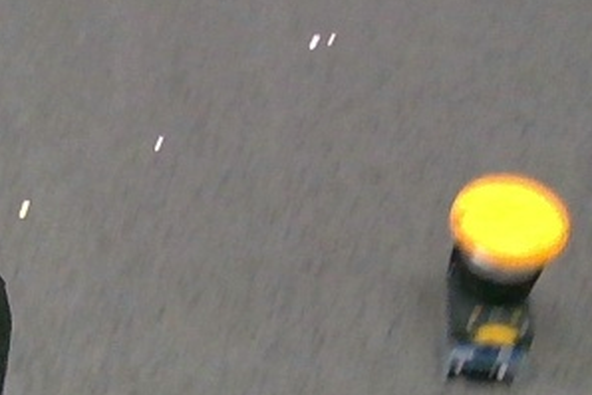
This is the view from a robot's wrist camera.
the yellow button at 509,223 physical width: 1.5 inches
